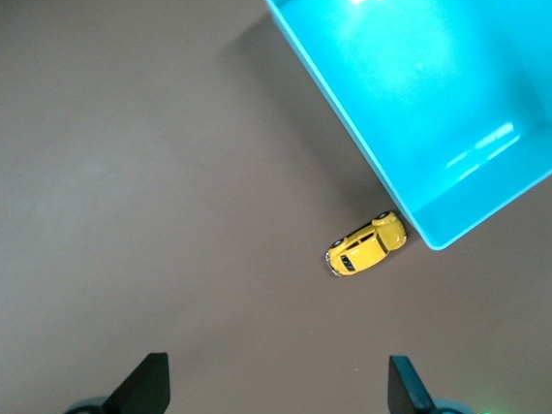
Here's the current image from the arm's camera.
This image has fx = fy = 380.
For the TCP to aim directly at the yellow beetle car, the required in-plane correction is 8.8 centimetres right and 0.1 centimetres up.
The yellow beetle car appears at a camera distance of 47.0 centimetres.
